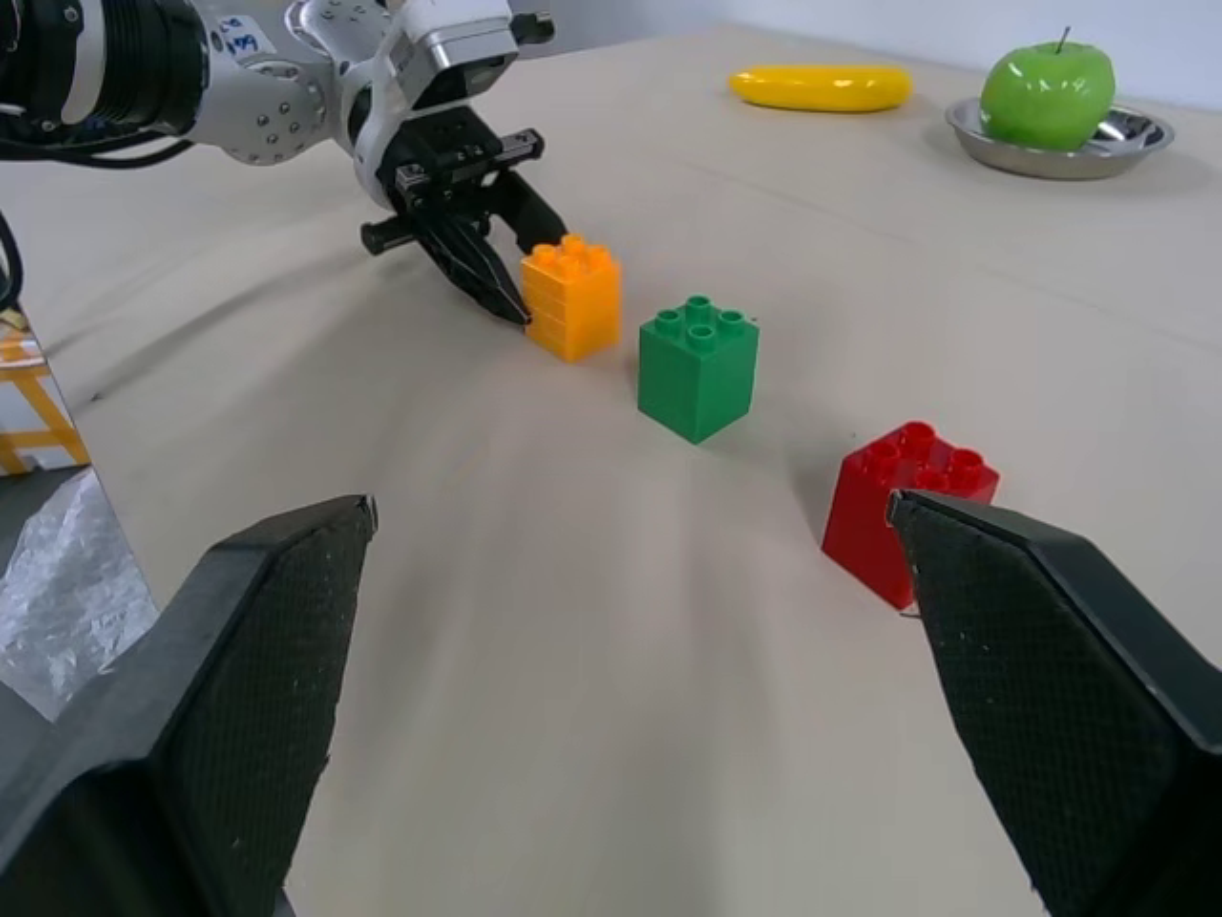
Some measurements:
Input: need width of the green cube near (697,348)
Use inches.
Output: Roughly 1.7in.
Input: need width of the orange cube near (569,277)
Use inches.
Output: Roughly 1.6in.
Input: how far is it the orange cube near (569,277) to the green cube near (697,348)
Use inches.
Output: Looks like 2.9in.
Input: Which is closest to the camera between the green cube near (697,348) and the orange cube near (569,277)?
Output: Should be the green cube.
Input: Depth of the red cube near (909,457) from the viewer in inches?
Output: Close to 8.5in.
